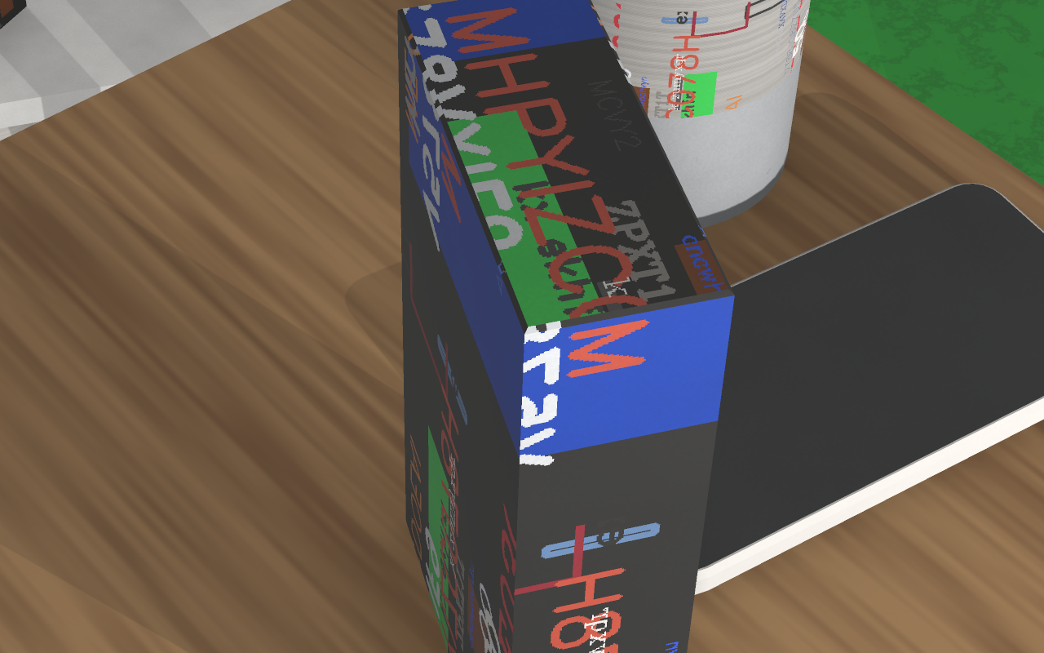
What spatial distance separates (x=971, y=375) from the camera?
55.6 cm

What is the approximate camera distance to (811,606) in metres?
0.516

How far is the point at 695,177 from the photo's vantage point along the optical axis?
0.588m

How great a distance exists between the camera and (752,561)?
0.520 metres

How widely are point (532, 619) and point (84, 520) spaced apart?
150 millimetres

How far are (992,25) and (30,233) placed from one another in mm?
2024

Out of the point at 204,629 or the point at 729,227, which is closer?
the point at 204,629

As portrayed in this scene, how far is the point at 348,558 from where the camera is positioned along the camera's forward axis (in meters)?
0.522

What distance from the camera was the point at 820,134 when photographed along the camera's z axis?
2.065ft

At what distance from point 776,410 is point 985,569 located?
62mm

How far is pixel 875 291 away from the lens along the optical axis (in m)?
0.576

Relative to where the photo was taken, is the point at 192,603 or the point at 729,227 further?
the point at 729,227

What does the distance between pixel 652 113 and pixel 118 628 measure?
0.184 meters

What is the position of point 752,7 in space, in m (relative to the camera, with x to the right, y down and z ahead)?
(0.056, -0.078, 0.552)

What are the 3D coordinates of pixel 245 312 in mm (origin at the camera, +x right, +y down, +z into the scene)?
(-70, -4, 576)

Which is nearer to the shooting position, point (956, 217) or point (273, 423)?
point (273, 423)

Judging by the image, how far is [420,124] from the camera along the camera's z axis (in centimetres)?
41.9
